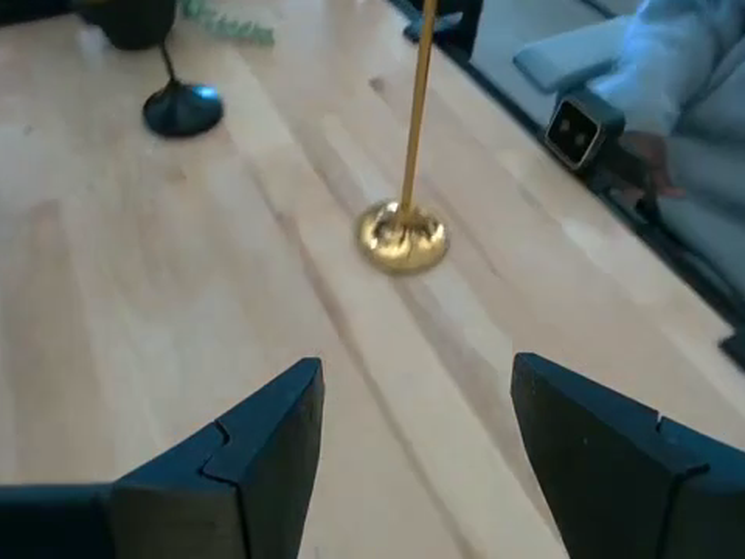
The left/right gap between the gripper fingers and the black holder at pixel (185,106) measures 167 millimeters left.
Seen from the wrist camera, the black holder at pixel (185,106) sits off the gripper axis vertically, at 53 millimeters up.
